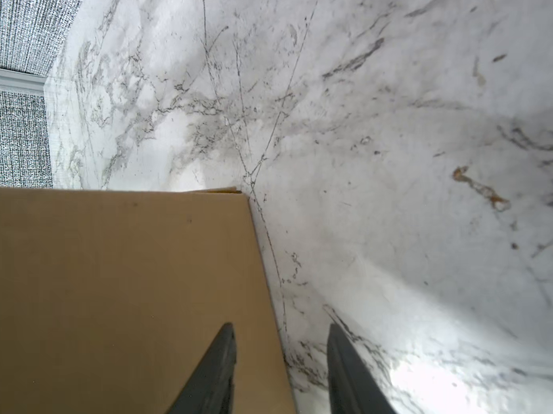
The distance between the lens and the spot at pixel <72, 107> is 489 millimetres.
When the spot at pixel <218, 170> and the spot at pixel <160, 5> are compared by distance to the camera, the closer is the spot at pixel <218, 170>.
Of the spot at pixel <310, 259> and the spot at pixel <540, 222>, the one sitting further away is the spot at pixel <310, 259>.
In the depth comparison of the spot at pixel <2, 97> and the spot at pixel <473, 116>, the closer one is the spot at pixel <473, 116>.
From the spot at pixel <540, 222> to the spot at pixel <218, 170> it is 172 millimetres.
